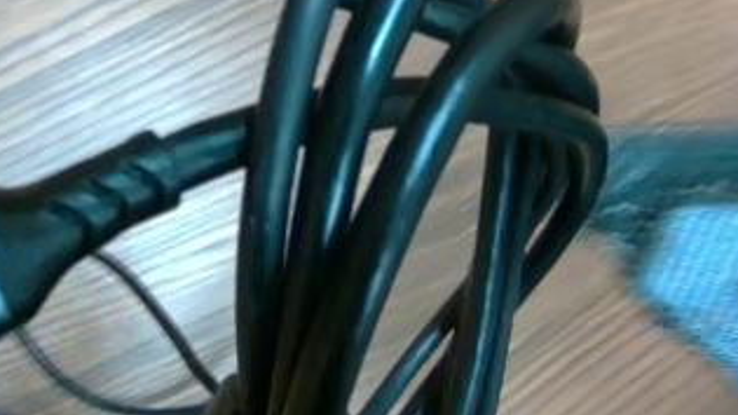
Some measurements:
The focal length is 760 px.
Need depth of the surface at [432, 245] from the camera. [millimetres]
The depth is 462 millimetres.
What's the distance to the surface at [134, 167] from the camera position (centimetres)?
Close to 9.1 centimetres.
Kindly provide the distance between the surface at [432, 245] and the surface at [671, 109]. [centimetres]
20.4 centimetres
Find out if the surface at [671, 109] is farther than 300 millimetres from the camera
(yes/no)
yes
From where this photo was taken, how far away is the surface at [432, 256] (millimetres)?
Roughly 461 millimetres from the viewpoint.
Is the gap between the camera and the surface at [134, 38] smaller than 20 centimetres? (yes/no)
no
